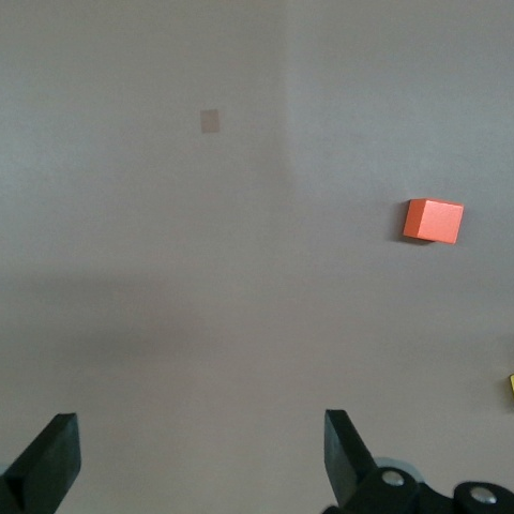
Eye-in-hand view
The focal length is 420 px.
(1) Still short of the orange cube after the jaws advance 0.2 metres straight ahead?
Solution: Yep.
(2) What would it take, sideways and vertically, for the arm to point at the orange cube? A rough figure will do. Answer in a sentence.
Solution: To aim the arm at the orange cube, jog it 0.26 metres to the right and 0.08 metres up.
